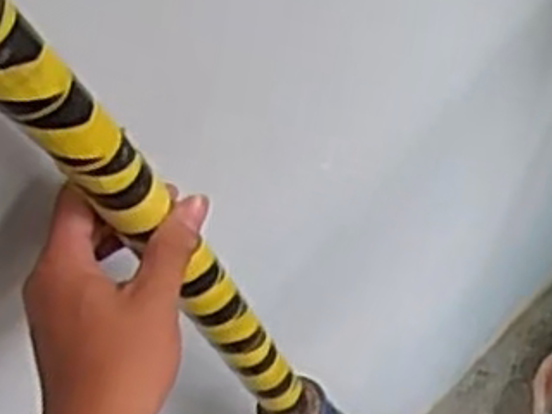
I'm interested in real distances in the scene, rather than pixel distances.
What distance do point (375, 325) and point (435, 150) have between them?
235 mm

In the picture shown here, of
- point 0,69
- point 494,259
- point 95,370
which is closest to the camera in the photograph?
point 0,69

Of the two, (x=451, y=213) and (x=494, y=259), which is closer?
(x=451, y=213)

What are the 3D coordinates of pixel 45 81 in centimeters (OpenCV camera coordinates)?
(-9.1, -5.0, 47.2)

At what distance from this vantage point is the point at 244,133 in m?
0.82

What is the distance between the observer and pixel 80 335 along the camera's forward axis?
550 millimetres

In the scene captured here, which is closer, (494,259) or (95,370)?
(95,370)

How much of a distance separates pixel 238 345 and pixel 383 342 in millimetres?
468

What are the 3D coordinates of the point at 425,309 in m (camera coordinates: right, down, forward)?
(0.161, 0.111, 1.233)

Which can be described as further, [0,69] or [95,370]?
[95,370]

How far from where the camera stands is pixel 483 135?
1036 mm

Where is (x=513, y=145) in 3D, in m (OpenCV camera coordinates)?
(0.232, -0.060, 1.114)

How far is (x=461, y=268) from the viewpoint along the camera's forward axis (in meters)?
1.23

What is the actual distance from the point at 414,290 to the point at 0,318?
58.2cm

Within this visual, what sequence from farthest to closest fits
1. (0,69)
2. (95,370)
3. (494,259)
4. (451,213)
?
1. (494,259)
2. (451,213)
3. (95,370)
4. (0,69)

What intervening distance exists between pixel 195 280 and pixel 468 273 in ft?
2.19

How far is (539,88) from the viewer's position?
106.7 cm

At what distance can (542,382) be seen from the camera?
1.50 m

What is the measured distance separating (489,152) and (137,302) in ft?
1.94

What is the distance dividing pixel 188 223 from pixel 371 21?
29.8 centimetres

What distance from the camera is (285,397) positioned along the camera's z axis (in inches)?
33.55

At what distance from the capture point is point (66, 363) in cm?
55.3

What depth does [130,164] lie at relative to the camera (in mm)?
550
